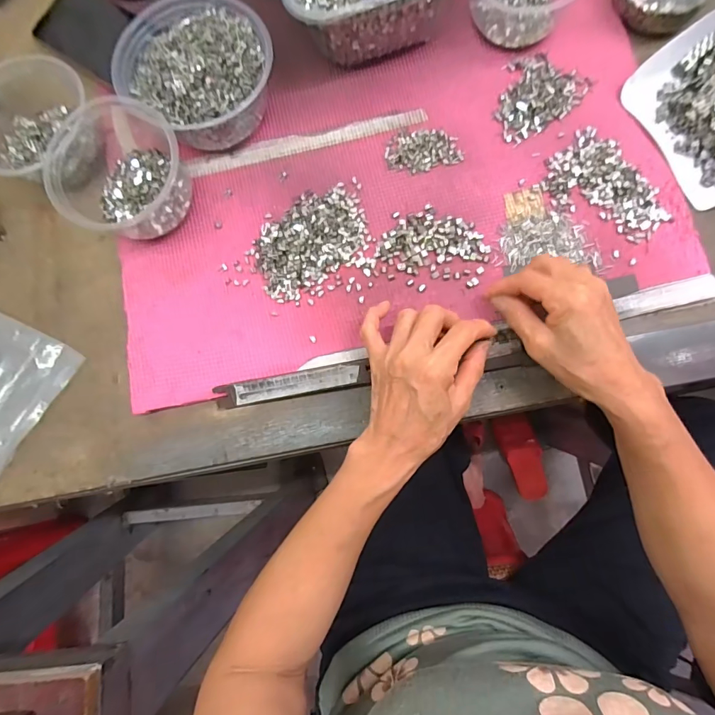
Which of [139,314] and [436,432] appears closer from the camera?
[436,432]

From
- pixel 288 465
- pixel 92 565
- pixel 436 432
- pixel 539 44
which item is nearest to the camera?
pixel 436 432

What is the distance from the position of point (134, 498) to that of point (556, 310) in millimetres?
1084

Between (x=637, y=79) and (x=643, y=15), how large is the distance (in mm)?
66

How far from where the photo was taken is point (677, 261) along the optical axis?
36.1 centimetres

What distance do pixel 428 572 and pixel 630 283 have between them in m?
0.39

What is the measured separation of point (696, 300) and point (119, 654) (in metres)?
0.65

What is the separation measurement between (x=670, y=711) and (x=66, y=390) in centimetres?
52.0

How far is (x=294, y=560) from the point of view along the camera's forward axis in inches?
12.34

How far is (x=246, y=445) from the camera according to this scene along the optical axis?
1.240 feet

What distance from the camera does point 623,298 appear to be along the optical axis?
0.36 m

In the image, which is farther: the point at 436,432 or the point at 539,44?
the point at 539,44

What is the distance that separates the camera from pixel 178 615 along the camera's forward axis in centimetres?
53.1

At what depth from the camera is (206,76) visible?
381 millimetres

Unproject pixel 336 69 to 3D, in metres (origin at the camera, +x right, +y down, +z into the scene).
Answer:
(-0.018, -0.283, 0.435)

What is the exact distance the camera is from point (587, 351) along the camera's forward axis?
28.6cm

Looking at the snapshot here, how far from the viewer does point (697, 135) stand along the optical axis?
37.9 cm

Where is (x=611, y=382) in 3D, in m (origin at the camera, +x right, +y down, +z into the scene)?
(0.178, 0.018, 0.283)

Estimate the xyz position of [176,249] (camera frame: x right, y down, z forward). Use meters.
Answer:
(-0.170, -0.100, 0.415)

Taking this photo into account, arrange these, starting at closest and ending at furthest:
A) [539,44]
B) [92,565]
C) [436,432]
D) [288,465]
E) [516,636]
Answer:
[436,432] < [516,636] < [539,44] < [92,565] < [288,465]

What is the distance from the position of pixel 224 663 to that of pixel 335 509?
5.42 inches

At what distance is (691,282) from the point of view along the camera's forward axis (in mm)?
355
